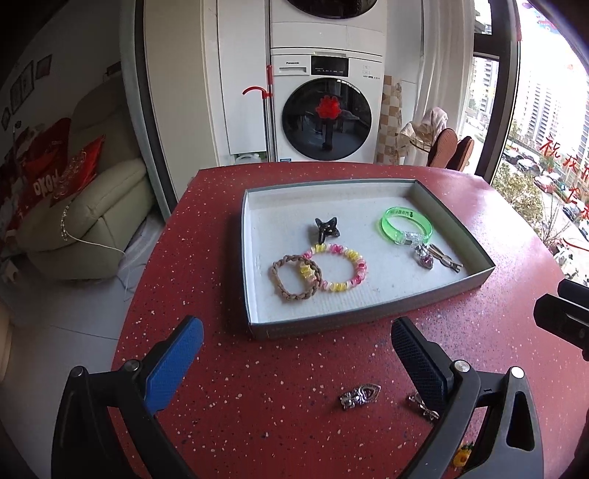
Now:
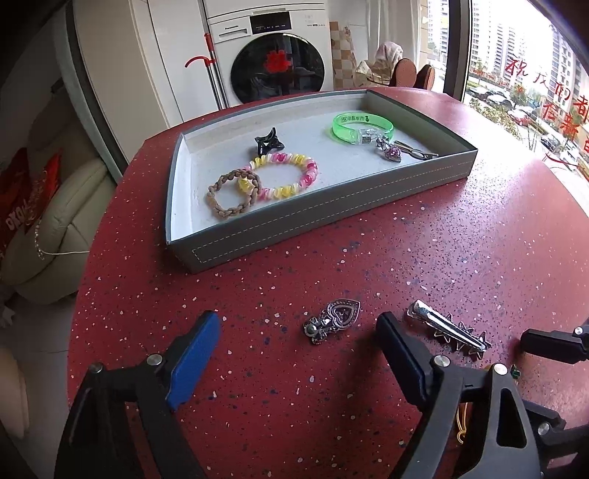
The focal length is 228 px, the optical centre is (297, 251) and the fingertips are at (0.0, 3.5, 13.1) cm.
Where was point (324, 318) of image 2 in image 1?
[354, 395]
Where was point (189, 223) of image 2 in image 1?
[253, 294]
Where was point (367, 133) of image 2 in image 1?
[410, 236]
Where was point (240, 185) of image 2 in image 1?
[301, 269]
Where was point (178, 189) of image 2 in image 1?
[247, 257]
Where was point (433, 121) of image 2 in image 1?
[465, 230]
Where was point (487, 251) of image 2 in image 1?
[478, 355]
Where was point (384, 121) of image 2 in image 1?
[425, 221]
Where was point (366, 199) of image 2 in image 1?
[398, 307]
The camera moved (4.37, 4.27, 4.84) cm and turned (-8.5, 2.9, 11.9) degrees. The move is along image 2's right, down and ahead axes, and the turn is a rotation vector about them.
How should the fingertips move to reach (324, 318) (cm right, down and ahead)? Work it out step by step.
Same point in image 1: (354, 395)
Lens distortion: too large to triangulate
Depth by eye ≈ 12.1 cm
Right of the camera ≈ 1.5 cm
Down from the camera ≈ 3.7 cm
From the fingertips = (right, down, depth) - fingertips = (1.5, 3.7, 12.1) - (0.0, 3.5, 13.1) = (1.5, 0.2, -1.0) cm
Is that point where the fingertips would close? yes
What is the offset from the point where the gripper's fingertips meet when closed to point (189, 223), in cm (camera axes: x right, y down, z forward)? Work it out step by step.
Same point in image 1: (253, 294)
Lens distortion: too large to triangulate
Depth by eye ≈ 17.7 cm
Right of the camera ≈ -9.2 cm
Down from the camera ≈ -2.4 cm
From the fingertips = (right, down, depth) - fingertips = (-9.2, -2.4, 17.7) - (0.0, 3.5, 13.1) = (-9.2, -5.9, 4.6) cm
Is that point where the fingertips would close? no
